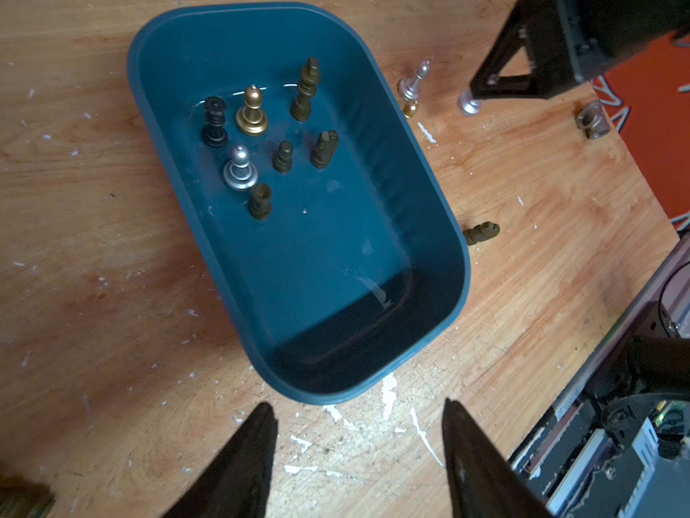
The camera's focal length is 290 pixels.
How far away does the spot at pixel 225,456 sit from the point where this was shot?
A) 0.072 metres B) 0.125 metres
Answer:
A
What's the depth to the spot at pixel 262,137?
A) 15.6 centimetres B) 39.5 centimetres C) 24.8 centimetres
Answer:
C
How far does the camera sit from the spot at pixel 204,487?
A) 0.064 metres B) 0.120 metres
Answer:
A
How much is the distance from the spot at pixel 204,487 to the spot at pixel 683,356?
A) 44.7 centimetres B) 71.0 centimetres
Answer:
A
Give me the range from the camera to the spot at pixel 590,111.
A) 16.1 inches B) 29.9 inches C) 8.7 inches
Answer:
A
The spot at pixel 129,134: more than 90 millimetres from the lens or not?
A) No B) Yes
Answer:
B
